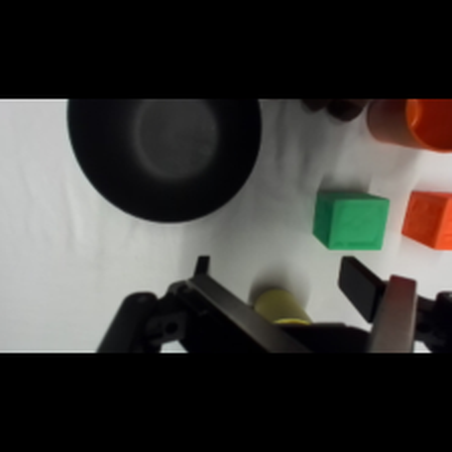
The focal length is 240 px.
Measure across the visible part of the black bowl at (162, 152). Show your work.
True span ≈ 16.9 cm
Edges: (77, 160), (255, 160)
Apparent span = 255 - 77 = 178 px
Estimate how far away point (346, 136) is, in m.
0.280
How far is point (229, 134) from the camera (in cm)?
27.2
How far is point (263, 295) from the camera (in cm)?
32.9
